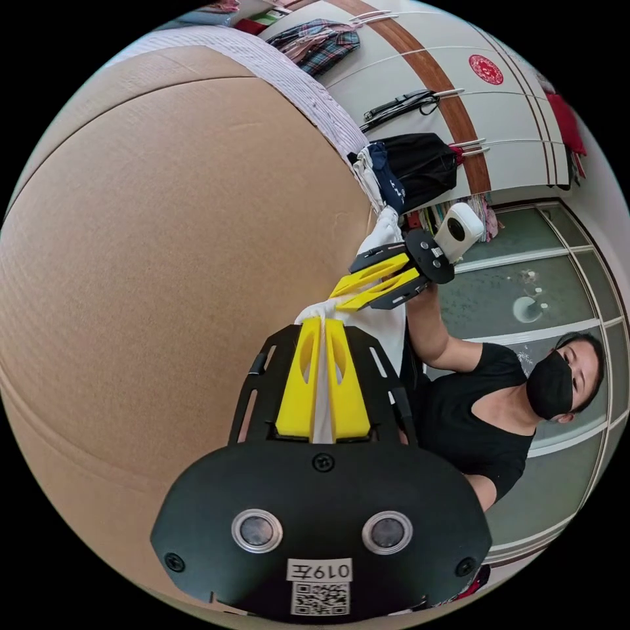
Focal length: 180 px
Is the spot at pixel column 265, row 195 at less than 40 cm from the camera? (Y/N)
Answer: Y
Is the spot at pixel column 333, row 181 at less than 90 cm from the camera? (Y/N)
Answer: Y
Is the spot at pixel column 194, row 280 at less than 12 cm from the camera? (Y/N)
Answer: N
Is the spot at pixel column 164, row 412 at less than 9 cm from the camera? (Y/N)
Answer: N
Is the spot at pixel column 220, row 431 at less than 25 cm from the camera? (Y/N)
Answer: Y
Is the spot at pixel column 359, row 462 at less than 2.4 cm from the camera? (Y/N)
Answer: N
